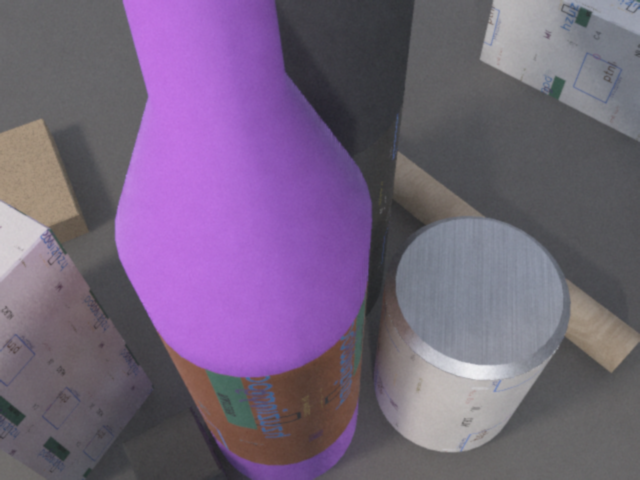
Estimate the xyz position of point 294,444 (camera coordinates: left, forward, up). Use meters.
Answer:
(0.010, 0.284, -0.084)

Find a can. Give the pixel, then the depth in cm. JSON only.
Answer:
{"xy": [465, 330], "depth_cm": 26.6}

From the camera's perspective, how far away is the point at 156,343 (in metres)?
0.39

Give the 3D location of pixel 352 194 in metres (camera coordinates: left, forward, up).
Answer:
(-0.009, 0.191, 0.013)

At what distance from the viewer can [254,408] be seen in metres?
0.24

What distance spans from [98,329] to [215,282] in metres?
0.14

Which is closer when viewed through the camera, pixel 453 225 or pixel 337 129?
pixel 337 129

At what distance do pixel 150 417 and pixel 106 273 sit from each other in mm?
95

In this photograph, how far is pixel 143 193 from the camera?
6.82 inches

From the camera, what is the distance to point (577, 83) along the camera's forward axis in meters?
0.45

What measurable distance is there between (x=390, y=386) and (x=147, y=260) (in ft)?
0.55

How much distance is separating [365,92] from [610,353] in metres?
0.21

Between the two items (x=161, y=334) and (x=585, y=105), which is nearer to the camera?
(x=161, y=334)

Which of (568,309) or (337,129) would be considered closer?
(337,129)

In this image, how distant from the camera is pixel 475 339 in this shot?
0.26 meters

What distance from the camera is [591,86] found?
0.45 m

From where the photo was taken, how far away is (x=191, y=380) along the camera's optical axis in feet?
0.79

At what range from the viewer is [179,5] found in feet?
0.41
